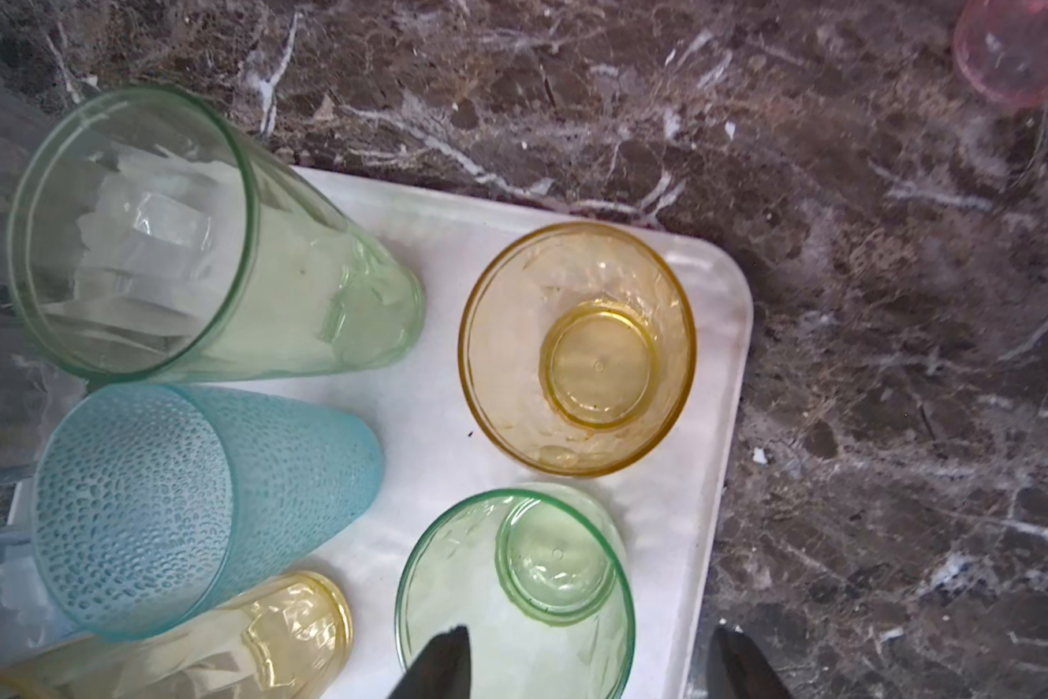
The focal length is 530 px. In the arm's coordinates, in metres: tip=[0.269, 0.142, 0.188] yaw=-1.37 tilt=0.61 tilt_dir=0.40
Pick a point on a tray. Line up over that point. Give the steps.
Tray: at (445, 233)
Where the gripper would land: (632, 513)
Gap right in the picture: about -0.100 m
Gap up in the picture: about 0.136 m
Picture right, in the arm's axes = (cos(yaw), sin(yaw)) = (cos(-1.37), sin(-1.37)) = (0.199, -0.980)
Picture up, in the arm's axes = (-sin(yaw), cos(yaw)) = (0.980, 0.199)
Move = gap right * picture right + gap up * picture up = -0.100 * (0.199, -0.980) + 0.136 * (0.980, 0.199) = (0.113, 0.125) m
Target = tip + move = (0.269, 0.142) + (0.113, 0.125) = (0.382, 0.267) m
Distance to move = sqrt(0.113^2 + 0.125^2) = 0.169 m
Lined up already (within 0.02 m)? 0.169 >= 0.02, so no
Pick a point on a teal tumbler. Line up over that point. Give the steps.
Teal tumbler: at (193, 484)
Where the gripper would land: (632, 513)
Gap right in the picture: about -0.136 m
Gap up in the picture: about 0.020 m
Picture right, in the arm's axes = (cos(yaw), sin(yaw)) = (cos(-1.37), sin(-1.37)) = (0.199, -0.980)
Picture up, in the arm's axes = (-sin(yaw), cos(yaw)) = (0.980, 0.199)
Move = gap right * picture right + gap up * picture up = -0.136 * (0.199, -0.980) + 0.020 * (0.980, 0.199) = (-0.007, 0.137) m
Target = tip + move = (0.269, 0.142) + (-0.007, 0.137) = (0.262, 0.279) m
Distance to move = sqrt((-0.007)^2 + 0.137^2) = 0.137 m
Lined up already (within 0.02 m)? 0.137 >= 0.02, so no
